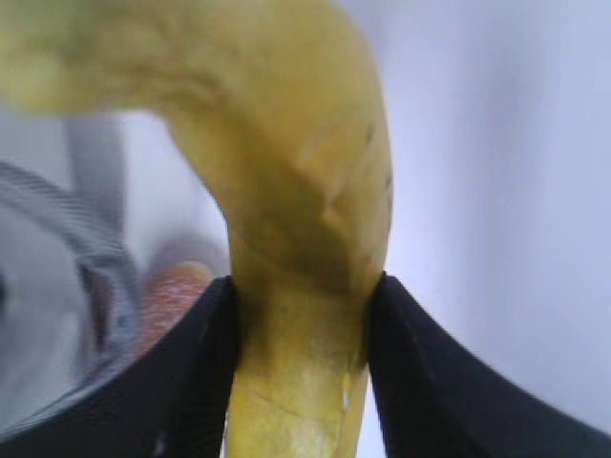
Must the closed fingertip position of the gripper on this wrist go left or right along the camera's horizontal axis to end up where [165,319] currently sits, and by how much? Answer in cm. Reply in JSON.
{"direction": "left", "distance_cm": 7.9}

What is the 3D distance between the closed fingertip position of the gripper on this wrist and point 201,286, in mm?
154

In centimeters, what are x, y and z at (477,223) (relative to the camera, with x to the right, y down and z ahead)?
(9.3, 0.7, 25.8)

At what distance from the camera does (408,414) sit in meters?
0.086

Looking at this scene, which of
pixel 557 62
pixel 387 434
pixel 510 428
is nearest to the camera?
pixel 510 428

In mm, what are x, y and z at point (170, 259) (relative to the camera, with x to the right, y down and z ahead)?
(-83, 29, 284)

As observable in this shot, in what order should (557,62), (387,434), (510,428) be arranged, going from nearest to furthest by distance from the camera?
(510,428) → (387,434) → (557,62)

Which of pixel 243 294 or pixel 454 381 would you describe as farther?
pixel 243 294

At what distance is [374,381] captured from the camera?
0.373ft

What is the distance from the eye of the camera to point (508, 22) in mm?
233

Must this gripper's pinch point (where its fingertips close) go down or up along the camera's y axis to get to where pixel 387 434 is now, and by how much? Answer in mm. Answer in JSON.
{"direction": "down", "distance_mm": 24}

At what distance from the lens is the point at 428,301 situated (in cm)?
27.1

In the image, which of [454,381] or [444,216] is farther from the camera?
[444,216]

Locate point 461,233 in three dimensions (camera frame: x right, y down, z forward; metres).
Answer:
(0.085, 0.012, 0.260)

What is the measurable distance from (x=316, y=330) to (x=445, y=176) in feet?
0.562

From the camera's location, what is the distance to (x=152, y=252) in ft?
0.934

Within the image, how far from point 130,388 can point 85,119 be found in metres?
0.240

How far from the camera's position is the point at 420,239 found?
10.39 inches

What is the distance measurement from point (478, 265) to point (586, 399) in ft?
0.329

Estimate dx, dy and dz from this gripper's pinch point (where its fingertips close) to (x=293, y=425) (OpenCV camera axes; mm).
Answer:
(-2, 27, -5)

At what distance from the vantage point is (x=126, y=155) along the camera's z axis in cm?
27.3

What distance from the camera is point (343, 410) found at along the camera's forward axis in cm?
11.3

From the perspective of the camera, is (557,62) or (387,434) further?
(557,62)

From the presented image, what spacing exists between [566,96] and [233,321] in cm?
21.3

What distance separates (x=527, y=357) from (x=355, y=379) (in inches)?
7.88

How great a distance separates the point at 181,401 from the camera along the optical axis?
2.72 inches

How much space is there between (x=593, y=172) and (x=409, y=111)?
10.0 centimetres
